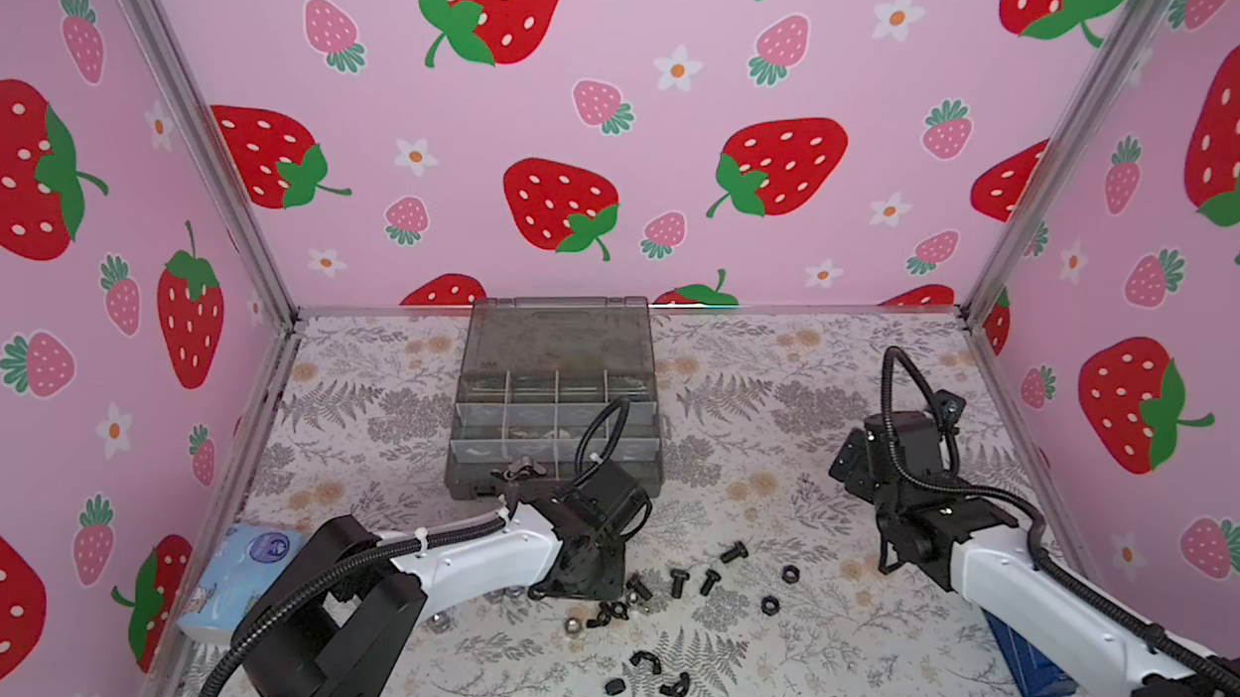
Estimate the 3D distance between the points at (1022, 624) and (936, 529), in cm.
9.6
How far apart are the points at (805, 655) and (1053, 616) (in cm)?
39.6
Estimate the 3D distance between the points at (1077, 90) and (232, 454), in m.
1.307
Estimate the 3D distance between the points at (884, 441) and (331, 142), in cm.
83.3
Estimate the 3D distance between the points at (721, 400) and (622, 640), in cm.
40.6
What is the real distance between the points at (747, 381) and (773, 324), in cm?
14.0
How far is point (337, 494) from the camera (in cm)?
101.4
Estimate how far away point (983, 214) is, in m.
1.136
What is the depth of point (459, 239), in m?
1.170
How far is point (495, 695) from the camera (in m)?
0.844
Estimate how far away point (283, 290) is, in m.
1.220
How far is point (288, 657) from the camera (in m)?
0.471
